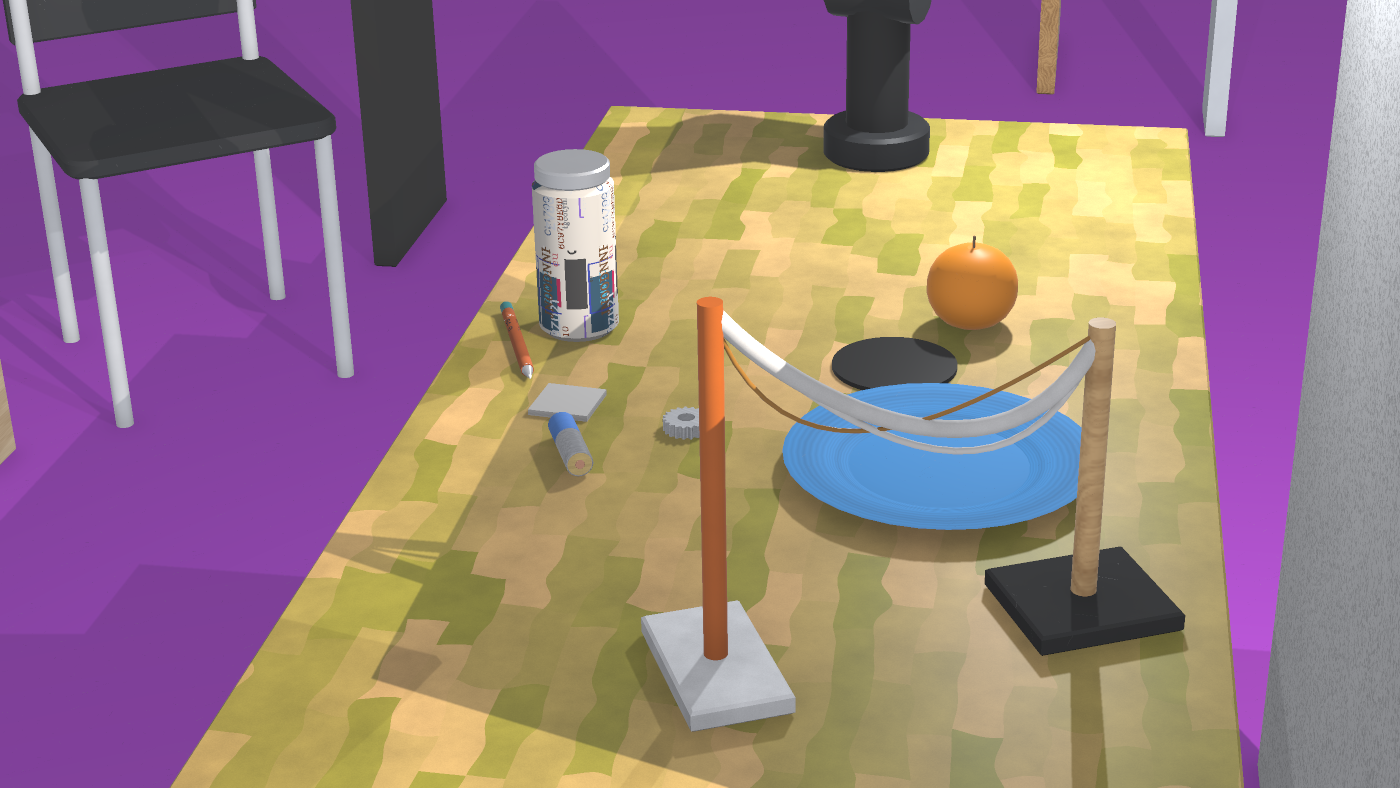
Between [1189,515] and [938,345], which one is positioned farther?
[938,345]

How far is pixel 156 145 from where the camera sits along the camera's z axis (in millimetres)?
3396

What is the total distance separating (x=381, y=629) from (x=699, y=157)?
0.932 meters

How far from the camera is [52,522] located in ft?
10.684

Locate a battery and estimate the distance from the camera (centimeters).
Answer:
(570,444), 163.4 centimeters

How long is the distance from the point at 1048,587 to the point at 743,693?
239mm

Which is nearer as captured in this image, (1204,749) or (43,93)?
(1204,749)

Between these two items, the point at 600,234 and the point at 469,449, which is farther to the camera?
the point at 600,234

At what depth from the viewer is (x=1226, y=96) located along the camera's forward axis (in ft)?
15.279

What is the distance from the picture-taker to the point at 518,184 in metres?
4.516

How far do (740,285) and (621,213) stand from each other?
0.215 metres

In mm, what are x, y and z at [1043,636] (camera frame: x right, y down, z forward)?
(221, 156, 1394)

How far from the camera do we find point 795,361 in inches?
71.10

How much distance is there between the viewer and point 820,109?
4.916m

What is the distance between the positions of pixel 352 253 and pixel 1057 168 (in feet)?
7.349

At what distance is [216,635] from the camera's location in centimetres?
296.4

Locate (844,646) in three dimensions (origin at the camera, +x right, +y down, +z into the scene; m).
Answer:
(0.095, 0.165, 1.414)

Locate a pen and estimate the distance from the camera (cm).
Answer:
(517, 339), 182.9 cm

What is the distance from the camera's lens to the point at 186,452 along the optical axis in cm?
345.4
